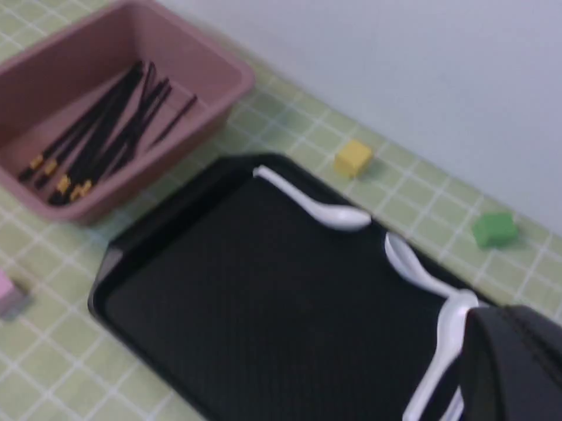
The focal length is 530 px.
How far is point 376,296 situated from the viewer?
22.46 inches

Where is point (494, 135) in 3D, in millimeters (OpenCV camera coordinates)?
(233, -82, 584)

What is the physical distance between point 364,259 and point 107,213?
0.946 ft

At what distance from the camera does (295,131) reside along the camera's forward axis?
677 millimetres

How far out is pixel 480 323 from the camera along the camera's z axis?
0.107 m

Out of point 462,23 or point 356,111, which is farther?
point 356,111

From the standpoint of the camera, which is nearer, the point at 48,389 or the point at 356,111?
the point at 48,389

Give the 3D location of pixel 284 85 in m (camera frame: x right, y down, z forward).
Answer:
(0.004, -0.169, 0.715)

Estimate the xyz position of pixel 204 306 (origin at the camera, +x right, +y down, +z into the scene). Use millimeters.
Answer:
(-79, 99, 548)

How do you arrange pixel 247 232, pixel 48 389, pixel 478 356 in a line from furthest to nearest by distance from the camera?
pixel 247 232 > pixel 48 389 > pixel 478 356

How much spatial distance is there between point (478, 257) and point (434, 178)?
112mm

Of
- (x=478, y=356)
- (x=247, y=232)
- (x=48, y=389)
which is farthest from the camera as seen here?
(x=247, y=232)

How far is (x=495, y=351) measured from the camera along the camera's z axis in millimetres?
97

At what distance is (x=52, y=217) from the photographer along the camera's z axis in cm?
50.6

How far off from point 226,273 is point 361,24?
306 millimetres

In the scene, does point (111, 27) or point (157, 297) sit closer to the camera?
point (157, 297)

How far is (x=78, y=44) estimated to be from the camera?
2.067ft

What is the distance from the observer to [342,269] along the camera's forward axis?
582mm

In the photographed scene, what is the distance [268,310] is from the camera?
552 millimetres

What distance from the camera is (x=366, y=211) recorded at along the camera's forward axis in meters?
0.626

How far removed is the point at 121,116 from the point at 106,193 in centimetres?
17.6

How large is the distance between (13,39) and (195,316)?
46.6 cm

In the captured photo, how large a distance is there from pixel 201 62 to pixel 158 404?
0.390m
